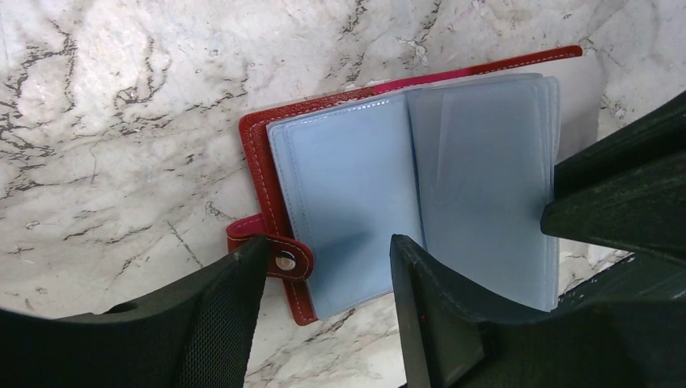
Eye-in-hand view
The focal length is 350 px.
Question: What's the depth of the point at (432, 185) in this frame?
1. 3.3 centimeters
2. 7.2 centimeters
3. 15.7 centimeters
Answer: 3.

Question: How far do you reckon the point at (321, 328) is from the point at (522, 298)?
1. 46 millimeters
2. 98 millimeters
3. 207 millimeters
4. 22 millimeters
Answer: 2.

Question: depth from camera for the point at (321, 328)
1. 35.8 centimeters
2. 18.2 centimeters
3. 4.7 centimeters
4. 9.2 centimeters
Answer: 2.

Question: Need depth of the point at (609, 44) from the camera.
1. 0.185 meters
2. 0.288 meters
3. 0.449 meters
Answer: 1.

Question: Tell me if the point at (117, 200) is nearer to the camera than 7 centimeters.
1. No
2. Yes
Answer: 1.

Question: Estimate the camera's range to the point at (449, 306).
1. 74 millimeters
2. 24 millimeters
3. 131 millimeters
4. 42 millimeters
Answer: 1.

